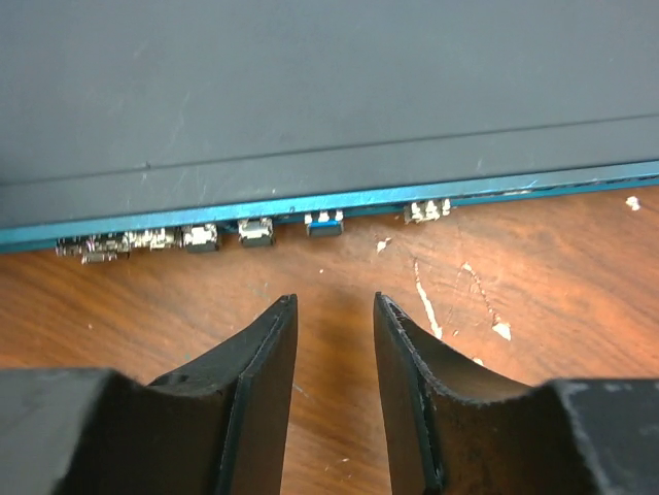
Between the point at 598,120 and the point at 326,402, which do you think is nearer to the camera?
the point at 598,120

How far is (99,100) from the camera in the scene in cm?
14.4

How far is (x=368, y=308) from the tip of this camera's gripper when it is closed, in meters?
0.035

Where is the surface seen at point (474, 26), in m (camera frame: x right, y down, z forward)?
(0.049, -0.082, 0.144)

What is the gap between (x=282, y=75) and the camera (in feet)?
0.472

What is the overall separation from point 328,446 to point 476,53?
16.8cm

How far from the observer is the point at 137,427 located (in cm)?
4.0

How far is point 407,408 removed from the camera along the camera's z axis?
0.079m

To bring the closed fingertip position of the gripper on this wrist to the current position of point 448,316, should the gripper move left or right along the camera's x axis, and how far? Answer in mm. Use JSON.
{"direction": "right", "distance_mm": 50}

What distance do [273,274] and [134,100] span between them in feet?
0.285

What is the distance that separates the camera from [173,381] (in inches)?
2.81

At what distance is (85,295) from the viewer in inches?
7.20

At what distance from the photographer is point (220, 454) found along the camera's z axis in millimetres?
60

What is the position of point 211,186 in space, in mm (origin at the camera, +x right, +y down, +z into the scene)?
(-44, -24, 142)

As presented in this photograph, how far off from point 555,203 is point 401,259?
0.244 ft

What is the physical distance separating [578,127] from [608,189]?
5.5cm

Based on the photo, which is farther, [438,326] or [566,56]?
[438,326]

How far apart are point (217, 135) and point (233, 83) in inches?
0.78

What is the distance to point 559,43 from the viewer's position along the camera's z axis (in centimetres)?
14.3

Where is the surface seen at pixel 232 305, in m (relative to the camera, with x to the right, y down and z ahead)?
(-0.047, 0.023, 0.181)

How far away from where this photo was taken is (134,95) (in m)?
0.144

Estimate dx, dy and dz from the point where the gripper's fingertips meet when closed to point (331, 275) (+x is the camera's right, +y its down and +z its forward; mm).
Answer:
(-2, -8, 32)

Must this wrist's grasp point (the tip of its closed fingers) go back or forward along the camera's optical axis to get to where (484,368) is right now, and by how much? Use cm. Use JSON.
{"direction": "back", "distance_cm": 6.9}

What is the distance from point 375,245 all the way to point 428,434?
12.4 centimetres
